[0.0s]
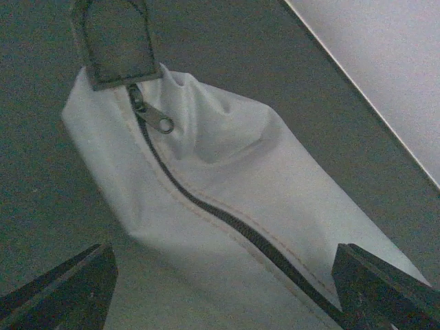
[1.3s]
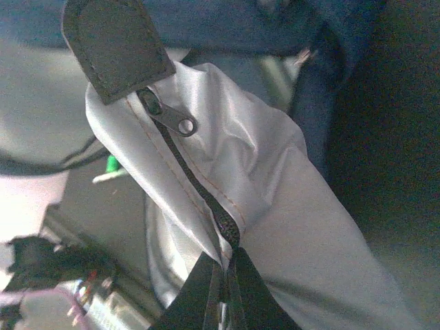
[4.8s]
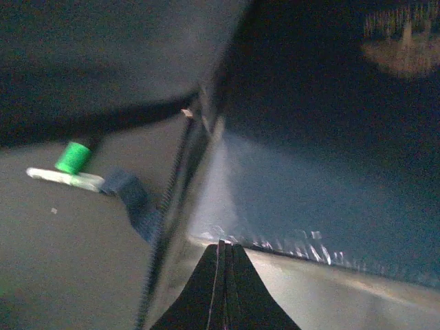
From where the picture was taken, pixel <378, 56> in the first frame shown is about 21.0 centimetres away.
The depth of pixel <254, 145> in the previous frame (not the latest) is 10.7 centimetres.
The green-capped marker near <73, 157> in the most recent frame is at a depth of 30.5 centimetres.
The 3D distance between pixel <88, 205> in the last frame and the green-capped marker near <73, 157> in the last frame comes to 7.4 centimetres.
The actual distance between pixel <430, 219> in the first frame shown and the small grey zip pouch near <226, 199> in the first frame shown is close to 20.5 centimetres.
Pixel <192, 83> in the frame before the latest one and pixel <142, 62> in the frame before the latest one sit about 1.9 centimetres from each other.
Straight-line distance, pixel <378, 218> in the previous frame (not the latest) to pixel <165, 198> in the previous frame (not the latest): 23.9 centimetres.
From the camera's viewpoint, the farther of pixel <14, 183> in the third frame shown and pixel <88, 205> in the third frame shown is pixel <14, 183> in the third frame shown.
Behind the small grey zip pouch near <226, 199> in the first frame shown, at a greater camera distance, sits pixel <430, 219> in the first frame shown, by 11.3 centimetres.
